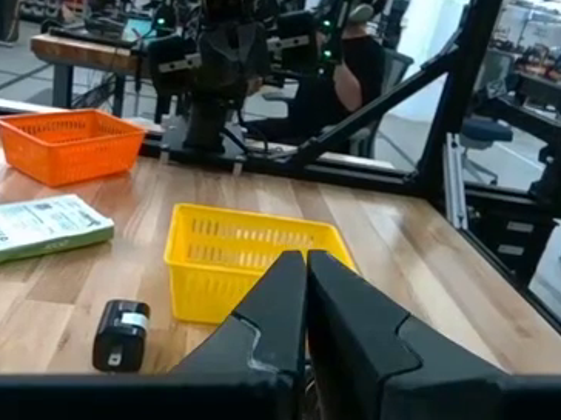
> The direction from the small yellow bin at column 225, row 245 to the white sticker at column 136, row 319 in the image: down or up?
Down
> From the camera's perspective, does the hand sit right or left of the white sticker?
Right
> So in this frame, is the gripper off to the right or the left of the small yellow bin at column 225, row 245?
Right
